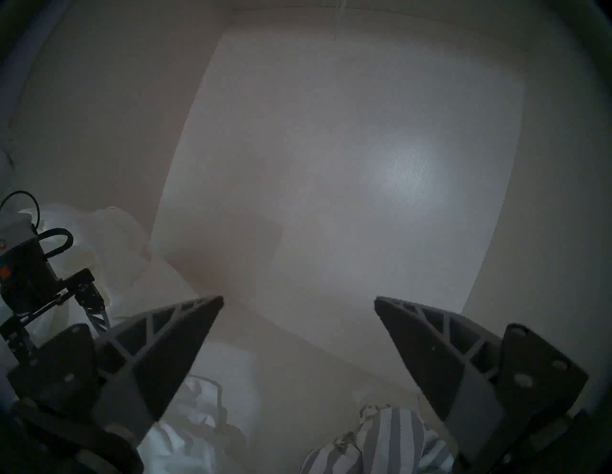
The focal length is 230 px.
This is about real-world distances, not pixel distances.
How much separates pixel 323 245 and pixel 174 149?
0.600 m

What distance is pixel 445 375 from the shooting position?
0.206 feet

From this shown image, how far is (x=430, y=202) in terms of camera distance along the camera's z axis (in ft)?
1.643

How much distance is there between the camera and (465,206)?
47.5 cm

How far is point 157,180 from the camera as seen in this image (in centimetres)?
73.3

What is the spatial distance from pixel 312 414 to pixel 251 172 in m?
0.583

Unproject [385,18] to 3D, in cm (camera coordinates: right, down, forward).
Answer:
(22.7, -59.1, 53.3)

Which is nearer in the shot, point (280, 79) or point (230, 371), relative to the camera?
point (230, 371)

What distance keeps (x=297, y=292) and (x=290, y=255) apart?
97 millimetres

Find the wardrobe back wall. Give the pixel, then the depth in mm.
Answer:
(330,166), 579 mm

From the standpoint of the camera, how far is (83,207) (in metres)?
0.551

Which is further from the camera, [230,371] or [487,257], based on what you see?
[487,257]

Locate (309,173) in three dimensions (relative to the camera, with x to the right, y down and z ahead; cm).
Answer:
(1.7, -15.6, 59.7)

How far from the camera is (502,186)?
17.57 inches

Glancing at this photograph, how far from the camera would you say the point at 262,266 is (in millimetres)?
636

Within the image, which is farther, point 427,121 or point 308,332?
point 308,332

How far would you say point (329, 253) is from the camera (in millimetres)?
577

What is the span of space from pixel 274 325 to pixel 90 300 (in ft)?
1.450
